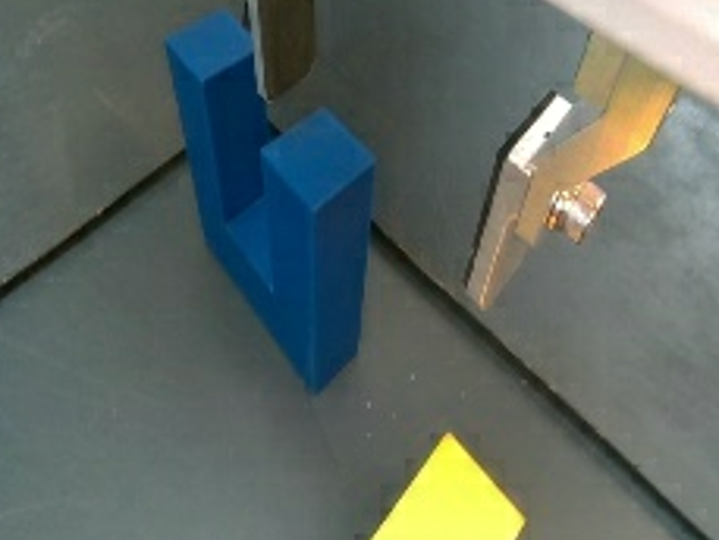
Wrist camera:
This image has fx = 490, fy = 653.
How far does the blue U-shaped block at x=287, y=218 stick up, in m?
Roughly 0.100 m
